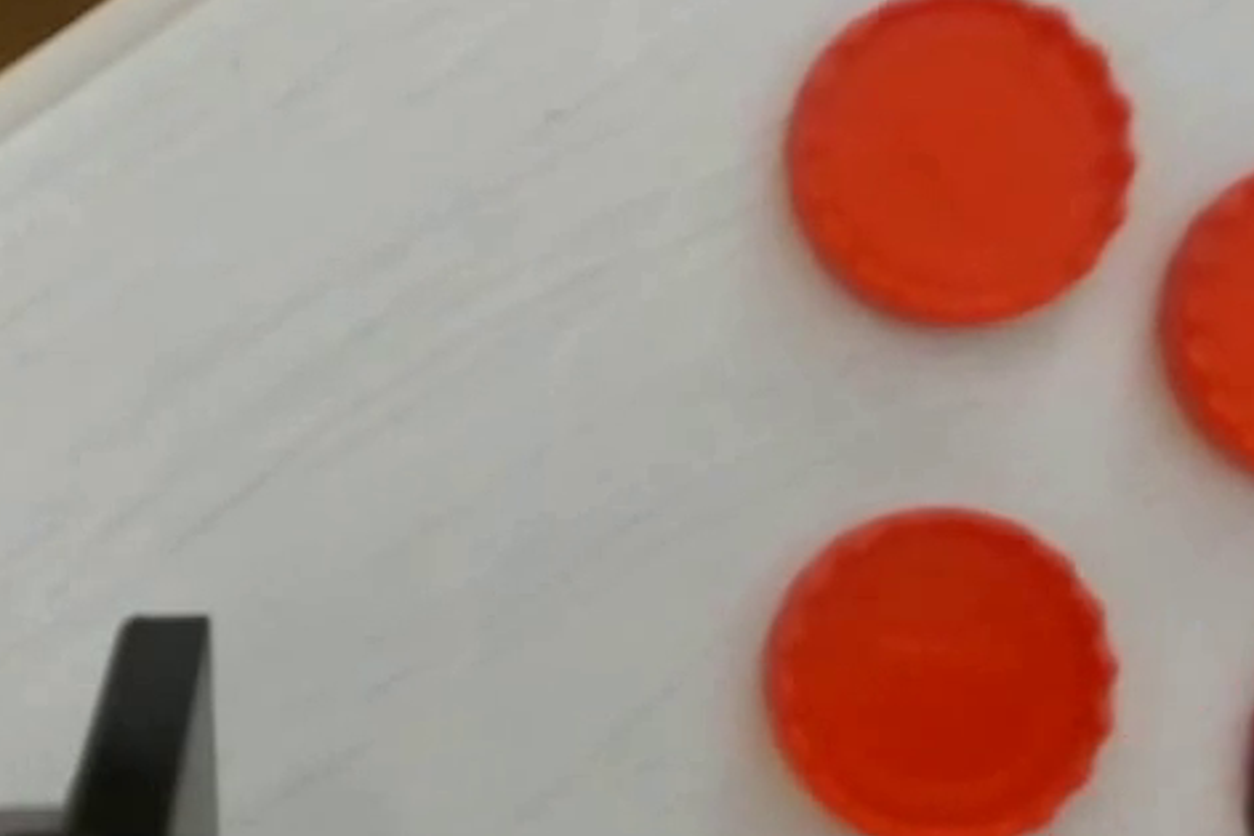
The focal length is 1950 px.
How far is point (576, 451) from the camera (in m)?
0.18
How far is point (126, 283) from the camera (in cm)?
17.9
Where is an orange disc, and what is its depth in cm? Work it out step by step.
Position in the image: (954, 145)
Edge pixels: (786, 155), (1130, 155)
Span in the image = 1130 - 786 = 344 px
Real span ≈ 3.1 cm
Depth = focal length · real span / span in the image = 1950 · 3.1 / 344 = 17.6 cm
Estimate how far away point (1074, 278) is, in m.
0.18
